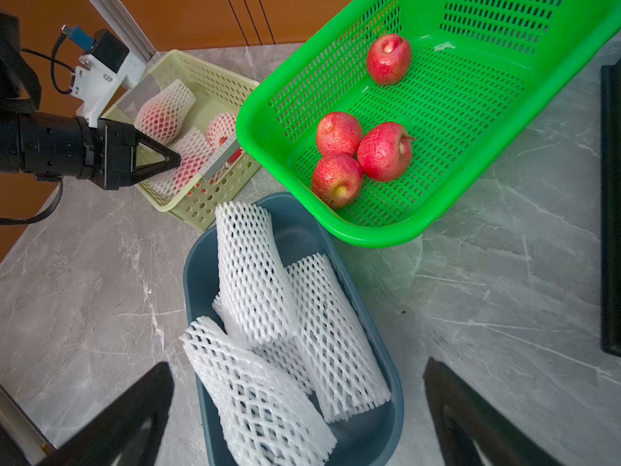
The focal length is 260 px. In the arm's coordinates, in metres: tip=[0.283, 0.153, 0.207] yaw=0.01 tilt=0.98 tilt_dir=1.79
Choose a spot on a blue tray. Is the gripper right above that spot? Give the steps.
Blue tray: at (368, 435)
Going straight down, the gripper lands at: (351, 377)
Offset right in the picture: about 0.006 m
Offset up in the picture: about -0.042 m
Picture right, in the arm's axes = (cos(yaw), sin(yaw)) = (cos(0.01), sin(0.01)) = (1.000, 0.010)
Picture up, in the arm's axes = (-sin(yaw), cos(yaw)) = (-0.010, 1.000)
Move = offset right * picture right + offset up * picture up = 0.006 * (1.000, 0.010) + (-0.042) * (-0.010, 1.000) = (0.006, -0.042) m
New position = tip + move = (0.283, 0.153) + (0.006, -0.042) = (0.289, 0.111) m
Distance to move = sqrt(0.006^2 + (-0.042)^2) = 0.042 m
Lined up (within 0.02 m)? 0.042 >= 0.02, so no
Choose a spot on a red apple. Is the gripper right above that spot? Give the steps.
Red apple: at (389, 57)
Going straight down, the gripper lands at: (351, 377)
Offset right in the picture: about 0.083 m
Offset up in the picture: about 0.359 m
Picture right, in the arm's axes = (cos(yaw), sin(yaw)) = (cos(0.01), sin(0.01)) = (1.000, 0.010)
Picture up, in the arm's axes = (-sin(yaw), cos(yaw)) = (-0.010, 1.000)
Move = offset right * picture right + offset up * picture up = 0.083 * (1.000, 0.010) + 0.359 * (-0.010, 1.000) = (0.079, 0.360) m
New position = tip + move = (0.283, 0.153) + (0.079, 0.360) = (0.362, 0.513) m
Distance to move = sqrt(0.079^2 + 0.360^2) = 0.369 m
Lined up (within 0.02 m)? 0.369 >= 0.02, so no
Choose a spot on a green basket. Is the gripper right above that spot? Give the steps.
Green basket: at (471, 93)
Going straight down, the gripper lands at: (351, 377)
Offset right in the picture: about 0.182 m
Offset up in the picture: about 0.314 m
Picture right, in the arm's axes = (cos(yaw), sin(yaw)) = (cos(0.01), sin(0.01)) = (1.000, 0.010)
Picture up, in the arm's axes = (-sin(yaw), cos(yaw)) = (-0.010, 1.000)
Move = offset right * picture right + offset up * picture up = 0.182 * (1.000, 0.010) + 0.314 * (-0.010, 1.000) = (0.179, 0.316) m
New position = tip + move = (0.283, 0.153) + (0.179, 0.316) = (0.462, 0.469) m
Distance to move = sqrt(0.179^2 + 0.316^2) = 0.363 m
Lined up (within 0.02 m)? 0.363 >= 0.02, so no
